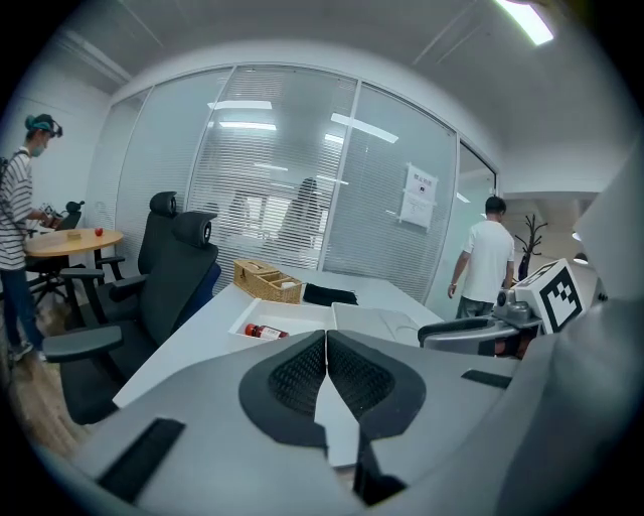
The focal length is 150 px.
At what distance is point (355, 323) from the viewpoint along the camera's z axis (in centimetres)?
36.4

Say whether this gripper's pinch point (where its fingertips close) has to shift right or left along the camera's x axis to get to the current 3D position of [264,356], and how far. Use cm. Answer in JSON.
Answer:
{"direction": "left", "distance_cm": 3.6}

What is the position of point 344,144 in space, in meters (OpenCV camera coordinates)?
(0.152, -0.789, 0.916)

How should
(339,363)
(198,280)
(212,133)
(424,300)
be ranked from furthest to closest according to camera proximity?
(424,300) > (212,133) > (198,280) > (339,363)

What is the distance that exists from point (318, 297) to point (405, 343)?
0.391 meters

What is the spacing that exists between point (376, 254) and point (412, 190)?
58.6 centimetres

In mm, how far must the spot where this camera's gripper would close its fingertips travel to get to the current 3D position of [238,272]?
572

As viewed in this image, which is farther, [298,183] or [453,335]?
[298,183]

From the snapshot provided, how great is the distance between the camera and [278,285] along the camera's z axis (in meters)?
0.518

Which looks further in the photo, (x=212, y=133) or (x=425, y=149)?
(x=425, y=149)

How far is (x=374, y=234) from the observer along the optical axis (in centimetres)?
108.0

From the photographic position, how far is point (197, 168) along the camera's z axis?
0.815m

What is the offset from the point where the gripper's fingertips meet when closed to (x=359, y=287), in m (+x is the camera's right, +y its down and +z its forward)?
(0.210, 0.127, 0.767)

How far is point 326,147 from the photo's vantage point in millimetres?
910

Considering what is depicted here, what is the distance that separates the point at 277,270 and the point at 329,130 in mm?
1012

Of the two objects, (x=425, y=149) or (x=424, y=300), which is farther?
(x=424, y=300)

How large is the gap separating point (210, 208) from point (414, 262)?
162.6 cm

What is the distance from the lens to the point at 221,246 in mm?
959

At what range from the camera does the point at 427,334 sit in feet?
0.450

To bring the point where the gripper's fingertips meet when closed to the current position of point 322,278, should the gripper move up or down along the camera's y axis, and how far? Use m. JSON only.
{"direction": "down", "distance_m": 0.077}

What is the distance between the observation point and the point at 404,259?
1.155 metres

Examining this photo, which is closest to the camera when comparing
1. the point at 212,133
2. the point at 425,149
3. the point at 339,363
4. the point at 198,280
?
the point at 339,363

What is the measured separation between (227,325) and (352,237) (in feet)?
2.991

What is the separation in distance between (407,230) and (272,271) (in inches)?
41.38

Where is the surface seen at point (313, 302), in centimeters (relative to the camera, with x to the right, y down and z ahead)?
(-3.7, 18.1, 58.6)

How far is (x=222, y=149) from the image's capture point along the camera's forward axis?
2.681ft

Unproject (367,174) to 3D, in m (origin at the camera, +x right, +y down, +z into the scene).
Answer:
(0.320, -0.589, 0.985)
